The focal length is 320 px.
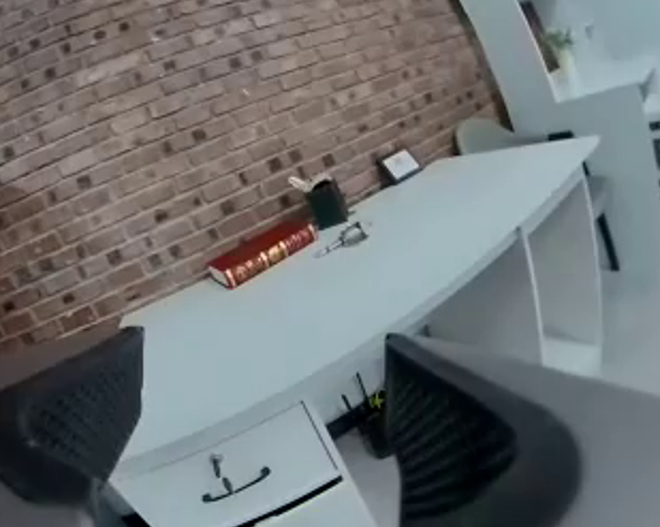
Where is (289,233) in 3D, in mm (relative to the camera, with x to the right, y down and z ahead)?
(-102, -74, 820)

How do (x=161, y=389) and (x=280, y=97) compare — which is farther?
(x=280, y=97)

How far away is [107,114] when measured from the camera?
0.68 metres

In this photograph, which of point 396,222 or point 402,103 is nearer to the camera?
point 396,222

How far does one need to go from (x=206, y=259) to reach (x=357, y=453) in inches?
31.30

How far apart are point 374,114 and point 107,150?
880mm

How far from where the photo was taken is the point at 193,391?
0.42 m

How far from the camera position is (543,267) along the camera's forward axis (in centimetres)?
95.0

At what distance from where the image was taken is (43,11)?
50.7cm

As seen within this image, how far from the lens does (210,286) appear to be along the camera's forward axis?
809mm

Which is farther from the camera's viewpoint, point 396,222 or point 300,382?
point 396,222

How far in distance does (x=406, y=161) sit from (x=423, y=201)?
1.140 feet

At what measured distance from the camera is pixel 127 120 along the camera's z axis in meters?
0.71

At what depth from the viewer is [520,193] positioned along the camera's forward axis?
0.62 meters

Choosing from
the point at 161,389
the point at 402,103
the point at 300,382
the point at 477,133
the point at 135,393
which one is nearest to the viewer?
the point at 135,393

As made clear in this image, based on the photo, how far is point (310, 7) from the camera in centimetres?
88.3

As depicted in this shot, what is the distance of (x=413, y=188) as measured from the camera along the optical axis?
3.112ft

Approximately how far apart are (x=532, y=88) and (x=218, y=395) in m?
1.49

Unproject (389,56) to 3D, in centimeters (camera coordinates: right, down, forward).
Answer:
(25.5, -74.8, 105.0)

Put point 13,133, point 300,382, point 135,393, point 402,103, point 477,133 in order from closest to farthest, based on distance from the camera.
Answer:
point 135,393
point 300,382
point 13,133
point 402,103
point 477,133

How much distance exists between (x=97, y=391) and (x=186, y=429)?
35.5 centimetres

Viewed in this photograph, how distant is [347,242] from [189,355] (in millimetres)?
405

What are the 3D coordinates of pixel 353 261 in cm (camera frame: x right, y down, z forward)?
(4.6, -0.4, 65.1)
